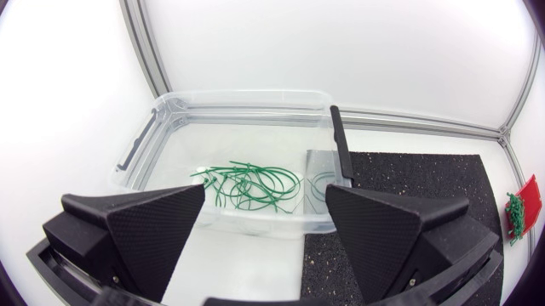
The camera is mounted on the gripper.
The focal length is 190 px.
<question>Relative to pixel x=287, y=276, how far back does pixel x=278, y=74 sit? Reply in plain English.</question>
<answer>The offset in depth of pixel x=278, y=74 relative to pixel x=287, y=276 is 18.2 cm.</answer>
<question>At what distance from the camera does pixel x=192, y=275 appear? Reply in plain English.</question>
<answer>In camera coordinates, pixel x=192, y=275 has a depth of 24.7 cm.</answer>
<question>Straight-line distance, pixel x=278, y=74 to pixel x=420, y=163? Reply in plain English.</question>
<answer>The distance of pixel x=278, y=74 from pixel x=420, y=163 is about 40.1 cm.</answer>
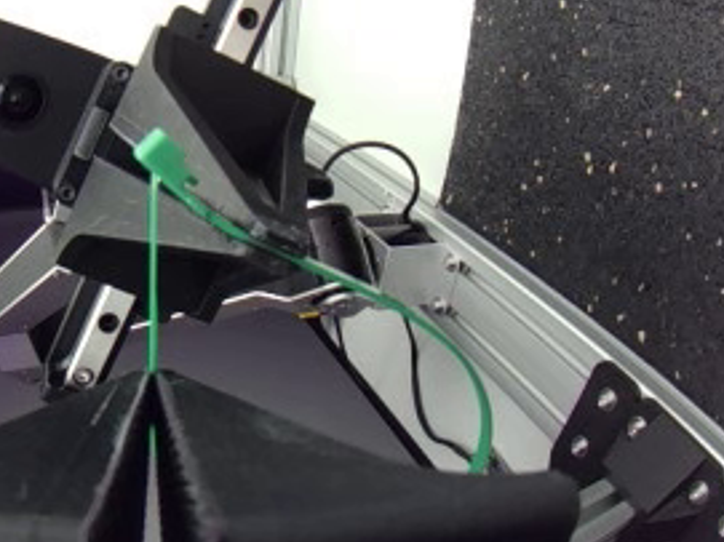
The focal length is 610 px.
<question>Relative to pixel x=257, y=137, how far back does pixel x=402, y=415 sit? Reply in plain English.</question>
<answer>The offset in depth of pixel x=402, y=415 relative to pixel x=257, y=137 is 47.6 cm.</answer>
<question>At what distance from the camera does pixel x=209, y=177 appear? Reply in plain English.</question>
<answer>In camera coordinates, pixel x=209, y=177 has a depth of 10.4 cm.</answer>
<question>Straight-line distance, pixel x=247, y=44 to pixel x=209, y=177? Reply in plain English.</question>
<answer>The distance of pixel x=247, y=44 from pixel x=209, y=177 is about 7.6 cm.</answer>
